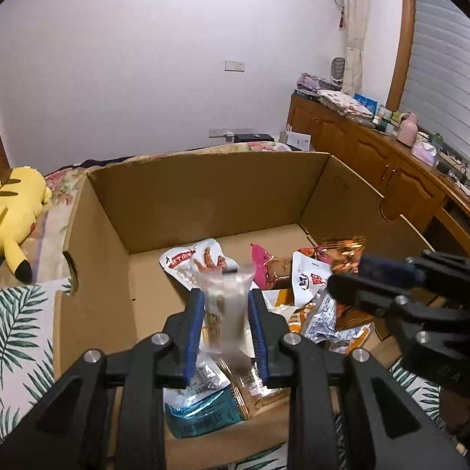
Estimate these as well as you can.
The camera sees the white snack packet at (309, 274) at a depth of 23.2 centimeters.
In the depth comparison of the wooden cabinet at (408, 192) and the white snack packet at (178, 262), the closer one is the white snack packet.
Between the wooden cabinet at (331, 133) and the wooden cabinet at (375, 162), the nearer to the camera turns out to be the wooden cabinet at (375, 162).
